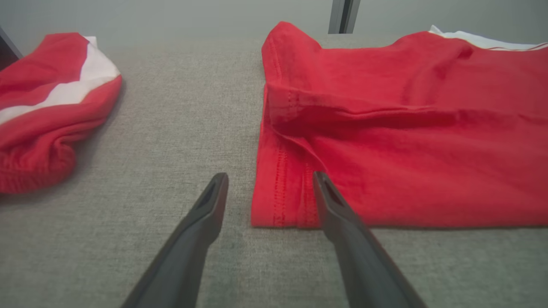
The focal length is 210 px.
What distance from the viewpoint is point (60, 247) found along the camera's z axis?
10.9 cm

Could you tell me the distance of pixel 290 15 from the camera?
1.739 feet

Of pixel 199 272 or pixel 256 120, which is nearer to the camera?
pixel 199 272

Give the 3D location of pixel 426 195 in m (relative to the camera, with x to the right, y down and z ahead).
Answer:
(0.079, 0.017, 0.107)

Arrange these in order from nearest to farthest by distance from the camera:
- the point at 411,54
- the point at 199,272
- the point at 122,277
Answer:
the point at 199,272, the point at 122,277, the point at 411,54

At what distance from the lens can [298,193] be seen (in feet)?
0.39

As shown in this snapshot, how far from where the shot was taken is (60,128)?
13.0 centimetres

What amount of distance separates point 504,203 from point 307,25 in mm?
589

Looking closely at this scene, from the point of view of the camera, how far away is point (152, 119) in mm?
168

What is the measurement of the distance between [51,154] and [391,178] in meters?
0.20

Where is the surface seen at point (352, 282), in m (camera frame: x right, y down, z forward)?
(0.025, 0.038, 0.065)

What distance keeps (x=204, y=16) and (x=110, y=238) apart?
60.4 centimetres

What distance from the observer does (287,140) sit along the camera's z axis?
13.5 centimetres

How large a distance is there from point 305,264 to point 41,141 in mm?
166

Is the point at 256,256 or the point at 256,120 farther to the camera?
the point at 256,120

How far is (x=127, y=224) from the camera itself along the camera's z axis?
0.12m

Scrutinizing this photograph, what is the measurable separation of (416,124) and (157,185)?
168 millimetres

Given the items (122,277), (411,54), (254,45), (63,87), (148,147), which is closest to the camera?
(122,277)

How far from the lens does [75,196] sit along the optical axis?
0.13 metres

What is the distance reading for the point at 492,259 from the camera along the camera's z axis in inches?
3.99

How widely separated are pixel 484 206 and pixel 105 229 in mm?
205

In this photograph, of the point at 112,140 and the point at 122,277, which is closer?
the point at 122,277

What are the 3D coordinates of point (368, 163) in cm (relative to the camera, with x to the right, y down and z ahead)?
(5.3, 0.0, 11.7)
